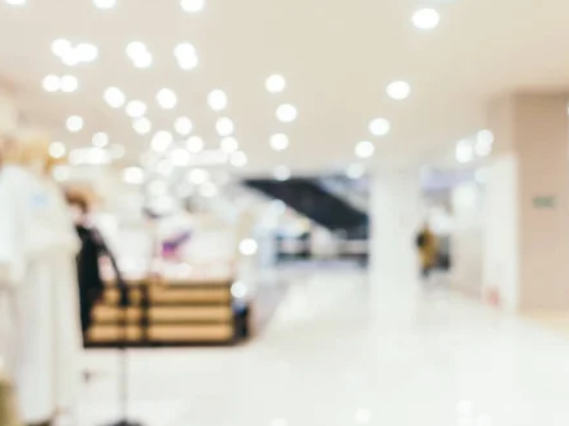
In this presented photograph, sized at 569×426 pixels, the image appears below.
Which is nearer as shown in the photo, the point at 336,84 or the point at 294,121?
the point at 336,84

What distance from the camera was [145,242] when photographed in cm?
617

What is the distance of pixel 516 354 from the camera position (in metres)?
4.94

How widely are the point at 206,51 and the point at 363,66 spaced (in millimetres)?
1785

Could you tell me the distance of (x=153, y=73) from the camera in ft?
21.9

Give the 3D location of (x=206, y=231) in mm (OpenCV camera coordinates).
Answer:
(-927, 218, 6727)

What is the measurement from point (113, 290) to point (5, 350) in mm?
3270

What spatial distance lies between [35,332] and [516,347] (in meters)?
4.39

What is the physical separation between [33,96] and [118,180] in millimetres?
5850

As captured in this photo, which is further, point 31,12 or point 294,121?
point 294,121

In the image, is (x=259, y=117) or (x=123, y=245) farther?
(x=259, y=117)

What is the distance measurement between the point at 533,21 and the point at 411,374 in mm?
3276

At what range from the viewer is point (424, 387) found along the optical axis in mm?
3843

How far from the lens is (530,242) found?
7770mm

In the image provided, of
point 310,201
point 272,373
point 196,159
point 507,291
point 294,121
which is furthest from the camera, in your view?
point 310,201

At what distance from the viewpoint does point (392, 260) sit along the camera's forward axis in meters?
16.6

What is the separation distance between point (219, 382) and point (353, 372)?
1.04m

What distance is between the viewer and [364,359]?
481cm

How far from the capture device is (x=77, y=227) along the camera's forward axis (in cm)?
310

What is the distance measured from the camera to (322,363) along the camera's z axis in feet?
15.3

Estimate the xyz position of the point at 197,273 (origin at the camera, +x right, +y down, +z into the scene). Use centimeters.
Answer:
(-88, 62, 570)

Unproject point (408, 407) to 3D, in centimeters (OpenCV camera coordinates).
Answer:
(76, 119, 339)

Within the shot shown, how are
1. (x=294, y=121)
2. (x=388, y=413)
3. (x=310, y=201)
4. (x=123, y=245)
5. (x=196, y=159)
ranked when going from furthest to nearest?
(x=310, y=201) > (x=196, y=159) > (x=294, y=121) > (x=123, y=245) > (x=388, y=413)
